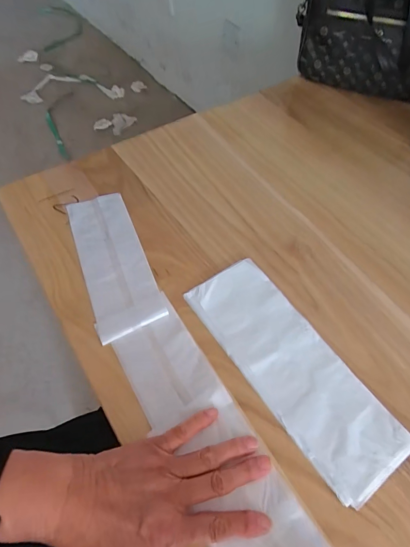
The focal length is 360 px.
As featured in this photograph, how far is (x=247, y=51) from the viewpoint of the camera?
1242 millimetres

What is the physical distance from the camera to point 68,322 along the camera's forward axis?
1.321 feet

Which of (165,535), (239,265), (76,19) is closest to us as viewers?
(165,535)

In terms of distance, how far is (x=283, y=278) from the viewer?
43.2 centimetres

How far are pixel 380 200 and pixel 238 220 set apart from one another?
0.21 metres

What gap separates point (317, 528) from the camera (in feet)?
0.96

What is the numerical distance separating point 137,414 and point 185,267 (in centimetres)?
17.3

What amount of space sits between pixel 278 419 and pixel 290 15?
46.35 inches

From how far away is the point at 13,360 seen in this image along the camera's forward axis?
0.93 m

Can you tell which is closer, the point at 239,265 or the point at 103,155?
the point at 239,265

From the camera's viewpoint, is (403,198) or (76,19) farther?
(76,19)

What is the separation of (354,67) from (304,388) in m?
0.54

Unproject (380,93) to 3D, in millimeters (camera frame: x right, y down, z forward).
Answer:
(318, -327, 625)

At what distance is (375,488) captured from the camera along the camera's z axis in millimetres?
304

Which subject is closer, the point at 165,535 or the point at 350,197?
the point at 165,535

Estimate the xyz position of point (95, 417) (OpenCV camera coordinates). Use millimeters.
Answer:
(-117, 156, 400)

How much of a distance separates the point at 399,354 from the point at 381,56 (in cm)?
48.5

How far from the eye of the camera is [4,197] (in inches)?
20.02

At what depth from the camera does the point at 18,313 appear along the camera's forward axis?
1001 mm

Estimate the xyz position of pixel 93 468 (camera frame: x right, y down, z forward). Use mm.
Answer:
(-86, 151, 288)

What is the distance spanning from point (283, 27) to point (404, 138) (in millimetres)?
792

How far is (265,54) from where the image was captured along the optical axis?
1.25 m

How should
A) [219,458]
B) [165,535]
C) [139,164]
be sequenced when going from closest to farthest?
[165,535] → [219,458] → [139,164]
